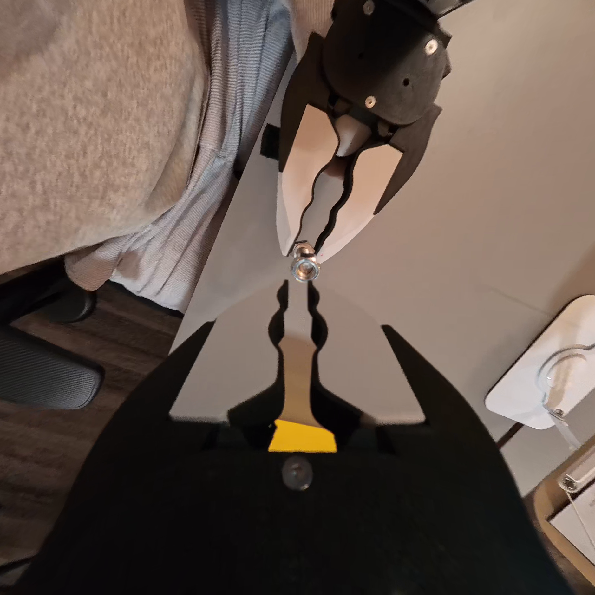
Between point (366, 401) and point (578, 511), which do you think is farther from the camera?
point (578, 511)

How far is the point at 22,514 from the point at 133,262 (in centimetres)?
218.7

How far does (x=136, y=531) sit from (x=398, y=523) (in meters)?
0.044

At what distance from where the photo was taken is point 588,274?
0.352m

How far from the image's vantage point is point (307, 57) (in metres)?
0.145

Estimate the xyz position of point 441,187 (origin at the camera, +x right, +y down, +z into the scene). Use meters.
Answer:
(0.168, -0.128, 0.296)

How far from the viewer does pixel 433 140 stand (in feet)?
0.909

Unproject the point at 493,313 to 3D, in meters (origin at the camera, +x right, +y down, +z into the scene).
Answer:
(0.281, 0.023, 0.364)

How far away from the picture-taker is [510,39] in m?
0.248

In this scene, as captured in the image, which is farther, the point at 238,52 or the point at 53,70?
the point at 238,52

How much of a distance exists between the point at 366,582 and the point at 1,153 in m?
0.259

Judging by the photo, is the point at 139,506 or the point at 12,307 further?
the point at 12,307

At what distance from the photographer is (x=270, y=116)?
0.260 m

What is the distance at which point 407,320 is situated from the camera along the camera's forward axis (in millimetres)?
358

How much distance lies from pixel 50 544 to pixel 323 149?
189 millimetres

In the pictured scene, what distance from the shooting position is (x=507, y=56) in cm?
25.3

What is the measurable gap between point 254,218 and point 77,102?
0.162 m

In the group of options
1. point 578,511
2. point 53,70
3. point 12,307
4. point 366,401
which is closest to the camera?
point 366,401

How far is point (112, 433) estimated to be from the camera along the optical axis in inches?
2.40

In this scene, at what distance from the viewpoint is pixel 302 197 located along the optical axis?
0.170m

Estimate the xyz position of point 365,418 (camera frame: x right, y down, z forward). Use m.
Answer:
(0.017, 0.031, 0.065)

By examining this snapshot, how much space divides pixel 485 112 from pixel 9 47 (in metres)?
0.398

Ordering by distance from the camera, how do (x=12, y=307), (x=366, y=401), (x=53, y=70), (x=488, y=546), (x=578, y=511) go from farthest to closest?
(x=12, y=307) → (x=578, y=511) → (x=53, y=70) → (x=366, y=401) → (x=488, y=546)
